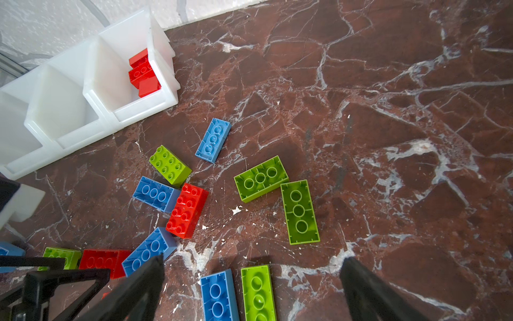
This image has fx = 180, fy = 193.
Q: Tell me if the green brick located at (258, 294) is on the left or right side of the fingertips as seen in the image.
A: right
Q: Considering only down and up in the image, which one brings the gripper closer to the green brick located at (258, 294)?
A: down
Q: If the camera-carrying gripper advances 0.07 metres, do the fingertips travel past the point even with the blue brick located at (218, 297)?
A: yes
Q: In this photo, is the gripper on the right or the left side of the blue brick located at (218, 297)?
A: right
